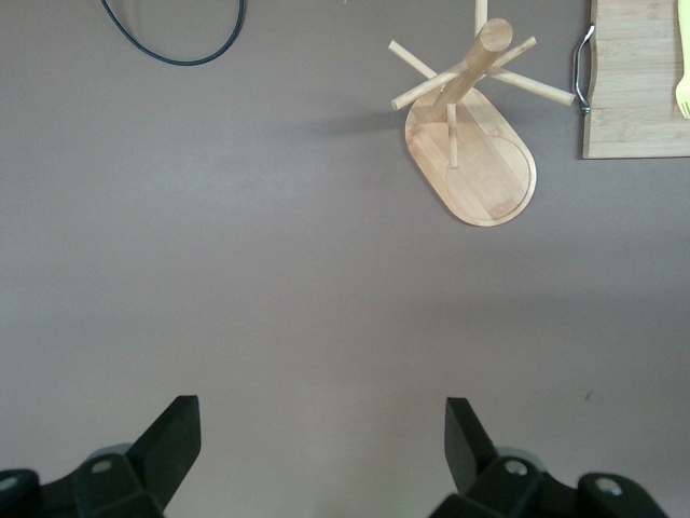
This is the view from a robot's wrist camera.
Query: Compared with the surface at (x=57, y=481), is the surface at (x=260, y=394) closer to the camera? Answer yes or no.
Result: No
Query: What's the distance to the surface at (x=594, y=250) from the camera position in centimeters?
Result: Roughly 61.3 centimeters.
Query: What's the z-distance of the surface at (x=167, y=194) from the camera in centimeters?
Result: Roughly 63.4 centimeters.
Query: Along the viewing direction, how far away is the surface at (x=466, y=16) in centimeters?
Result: That's 57.9 centimeters.
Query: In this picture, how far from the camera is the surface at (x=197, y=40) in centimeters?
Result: The depth is 60.1 centimeters.
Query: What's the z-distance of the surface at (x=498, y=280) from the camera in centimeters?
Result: Somewhere near 62.6 centimeters.
